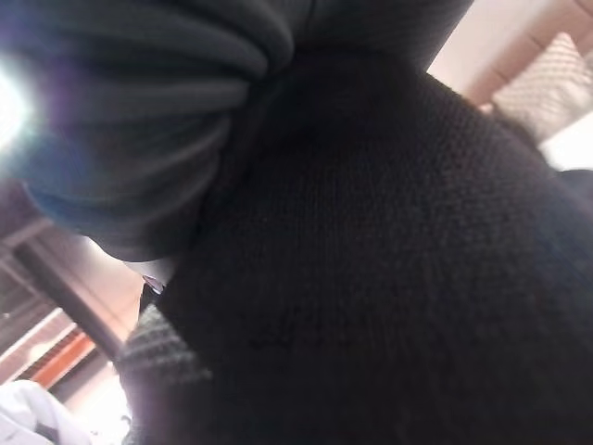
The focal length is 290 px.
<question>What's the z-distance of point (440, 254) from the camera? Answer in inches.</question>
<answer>2 inches</answer>
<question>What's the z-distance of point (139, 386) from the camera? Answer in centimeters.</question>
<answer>6 centimeters</answer>
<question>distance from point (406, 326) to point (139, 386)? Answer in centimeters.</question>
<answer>5 centimeters</answer>
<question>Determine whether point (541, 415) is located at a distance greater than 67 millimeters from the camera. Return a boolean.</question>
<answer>False</answer>
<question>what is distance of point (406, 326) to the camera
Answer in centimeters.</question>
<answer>5 centimeters</answer>
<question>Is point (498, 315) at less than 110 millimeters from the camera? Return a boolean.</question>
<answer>True</answer>
